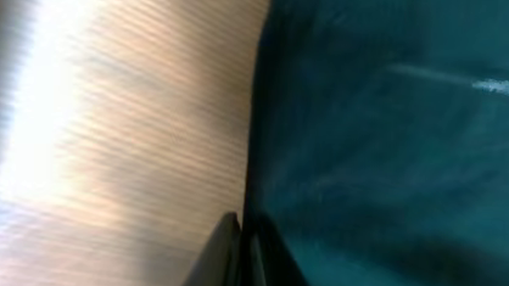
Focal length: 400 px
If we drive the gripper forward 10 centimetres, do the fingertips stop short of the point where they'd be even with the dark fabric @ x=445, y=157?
No

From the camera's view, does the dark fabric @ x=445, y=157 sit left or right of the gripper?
right

